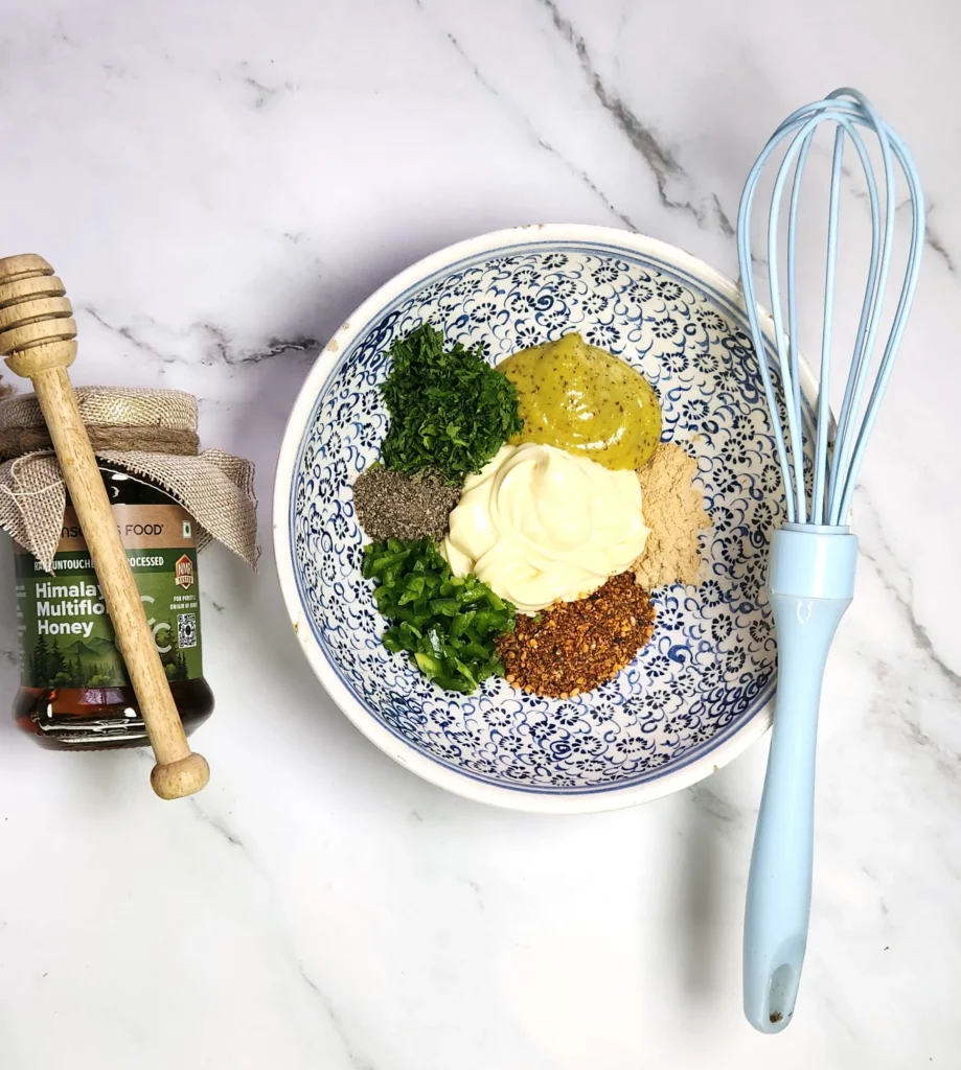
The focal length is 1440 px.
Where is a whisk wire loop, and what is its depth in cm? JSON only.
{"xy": [870, 320], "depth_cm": 38.3}
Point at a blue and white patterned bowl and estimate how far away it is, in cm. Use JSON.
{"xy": [694, 624], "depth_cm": 43.6}
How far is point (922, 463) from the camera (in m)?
0.45
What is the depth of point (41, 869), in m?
0.44
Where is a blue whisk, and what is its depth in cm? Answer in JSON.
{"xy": [815, 519], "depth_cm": 38.8}
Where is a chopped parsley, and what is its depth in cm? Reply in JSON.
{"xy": [444, 406], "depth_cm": 42.4}
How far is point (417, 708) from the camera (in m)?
0.43
